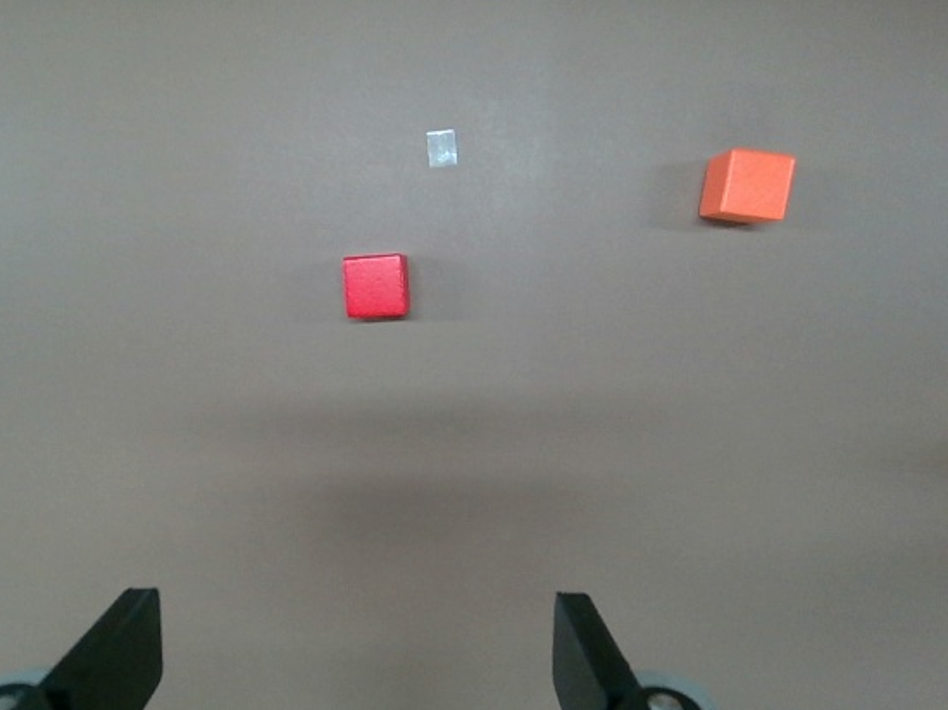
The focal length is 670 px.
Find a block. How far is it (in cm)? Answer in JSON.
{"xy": [747, 190], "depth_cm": 50.5}
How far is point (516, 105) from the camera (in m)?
0.556
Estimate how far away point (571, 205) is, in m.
0.565
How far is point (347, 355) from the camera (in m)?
0.597
